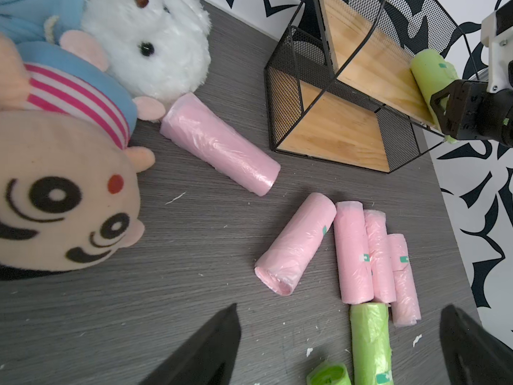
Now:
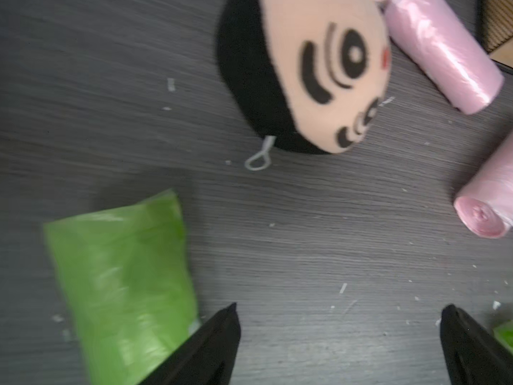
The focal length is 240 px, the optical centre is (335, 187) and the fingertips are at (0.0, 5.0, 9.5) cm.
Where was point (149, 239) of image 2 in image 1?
out of view
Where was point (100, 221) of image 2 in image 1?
out of view
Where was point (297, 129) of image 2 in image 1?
[1, 264]
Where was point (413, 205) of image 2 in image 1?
[211, 286]
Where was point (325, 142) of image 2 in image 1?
[53, 265]
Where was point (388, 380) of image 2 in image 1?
out of view
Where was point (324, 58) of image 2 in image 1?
[9, 207]
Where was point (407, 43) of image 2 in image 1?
[190, 149]
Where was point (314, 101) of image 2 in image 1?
[12, 240]
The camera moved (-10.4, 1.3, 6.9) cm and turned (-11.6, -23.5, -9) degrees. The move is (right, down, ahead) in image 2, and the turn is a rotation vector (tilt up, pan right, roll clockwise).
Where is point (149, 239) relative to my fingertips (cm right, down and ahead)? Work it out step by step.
Match in image 1: out of view, so can't triangulate
Depth by eye ≈ 13.3 cm
Right of the camera ≈ -10.3 cm
Down from the camera ≈ 2.7 cm
From the fingertips = (right, down, depth) - fingertips = (-10.3, 2.7, 13.3) - (0.0, 5.0, 9.5) = (-10.3, -2.3, 3.8) cm
Between the fingers? no
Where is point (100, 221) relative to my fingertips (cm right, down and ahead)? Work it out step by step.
Match in image 1: out of view, so can't triangulate
Depth by eye ≈ 12.1 cm
Right of the camera = (x - centre x) · depth / focal length = (100 - 335) · 12.1 / 240 = -11.8 cm
Down from the camera = (y - centre y) · depth / focal length = (221 - 187) · 12.1 / 240 = 1.7 cm
From the fingertips = (right, down, depth) - fingertips = (-11.8, 1.7, 12.1) - (0.0, 5.0, 9.5) = (-11.8, -3.3, 2.6) cm
Between the fingers? no
